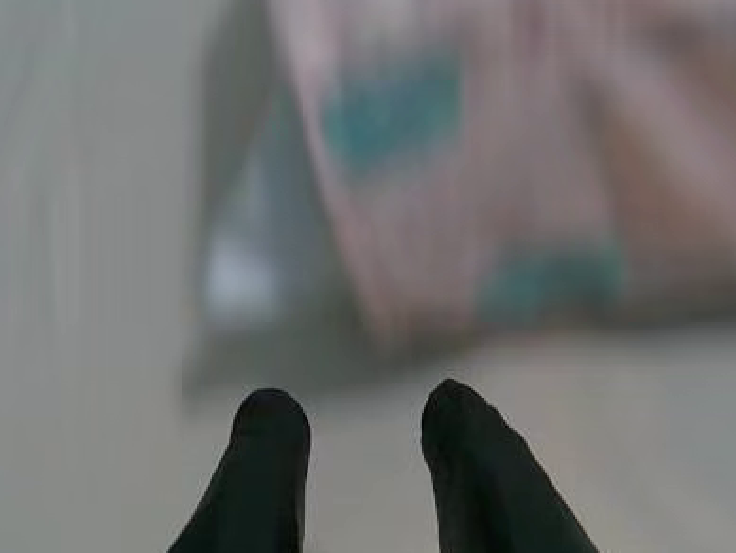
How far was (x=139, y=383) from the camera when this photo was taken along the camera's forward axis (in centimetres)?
24.0

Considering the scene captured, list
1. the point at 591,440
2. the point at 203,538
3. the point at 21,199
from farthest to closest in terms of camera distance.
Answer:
the point at 21,199 → the point at 591,440 → the point at 203,538

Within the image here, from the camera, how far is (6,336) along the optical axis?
0.264 meters

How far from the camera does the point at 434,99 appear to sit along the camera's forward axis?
169mm

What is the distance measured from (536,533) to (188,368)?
18.1cm

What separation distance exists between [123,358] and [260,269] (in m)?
0.073

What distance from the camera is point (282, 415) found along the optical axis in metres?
0.098

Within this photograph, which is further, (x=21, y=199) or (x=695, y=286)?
(x=21, y=199)

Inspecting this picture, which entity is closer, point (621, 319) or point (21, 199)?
point (621, 319)

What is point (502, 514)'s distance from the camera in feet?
0.246

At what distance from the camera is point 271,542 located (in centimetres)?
7.1

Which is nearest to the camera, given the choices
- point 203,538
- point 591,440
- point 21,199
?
point 203,538

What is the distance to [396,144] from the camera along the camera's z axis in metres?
0.173

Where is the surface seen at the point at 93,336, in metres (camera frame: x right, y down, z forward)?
(-0.094, 0.021, 0.256)

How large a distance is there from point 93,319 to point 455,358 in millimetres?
128

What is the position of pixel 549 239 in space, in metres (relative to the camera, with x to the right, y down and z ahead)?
(0.044, -0.009, 0.190)

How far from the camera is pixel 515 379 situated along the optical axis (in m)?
0.209

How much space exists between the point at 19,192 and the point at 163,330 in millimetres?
113

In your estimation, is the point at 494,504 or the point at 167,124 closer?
the point at 494,504

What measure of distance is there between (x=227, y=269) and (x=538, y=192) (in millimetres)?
83

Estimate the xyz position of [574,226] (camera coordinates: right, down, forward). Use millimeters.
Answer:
(49, -12, 187)

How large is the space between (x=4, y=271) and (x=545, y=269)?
0.664 ft

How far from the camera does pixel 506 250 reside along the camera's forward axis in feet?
0.632
